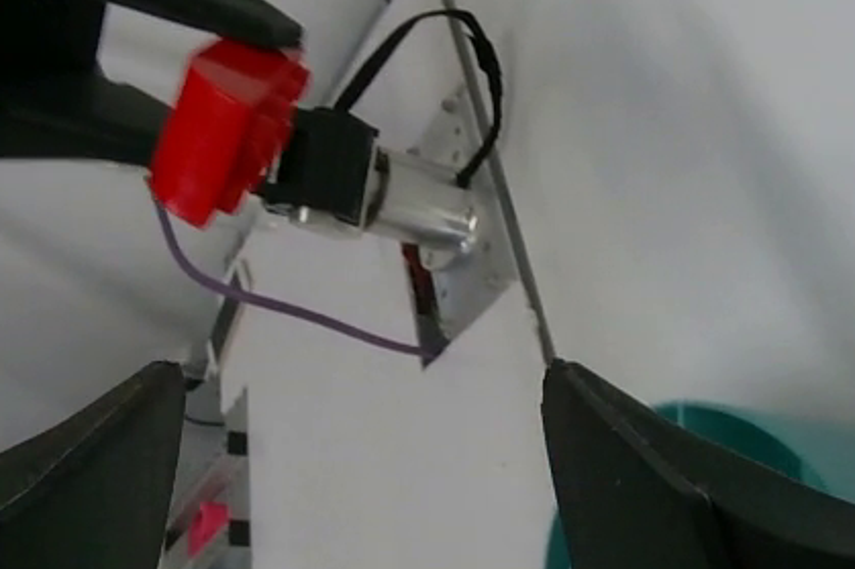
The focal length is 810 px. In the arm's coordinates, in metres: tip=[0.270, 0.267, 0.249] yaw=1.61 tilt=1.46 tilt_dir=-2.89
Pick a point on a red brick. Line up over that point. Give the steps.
Red brick: pixel (225, 127)
Where the gripper would land: right of the picture
Error right in the picture ≈ -0.012 m
Error up in the picture ≈ 0.056 m
Picture right, in the arm's axes = (cos(yaw), sin(yaw)) = (cos(1.61), sin(1.61)) = (-0.039, 0.999)
Picture up, in the arm's axes = (-sin(yaw), cos(yaw)) = (-0.999, -0.039)
Move = error right × picture right + error up × picture up = -0.012 × (-0.039, 0.999) + 0.056 × (-0.999, -0.039) = (-0.055, -0.014) m
Goal = tip + move = (0.270, 0.267) + (-0.055, -0.014) = (0.215, 0.253) m
Length of the move = √((-0.055)² + (-0.014)²) = 0.057 m
Lined up before moving (within 0.02 m)? 0.057 ≥ 0.02, so no
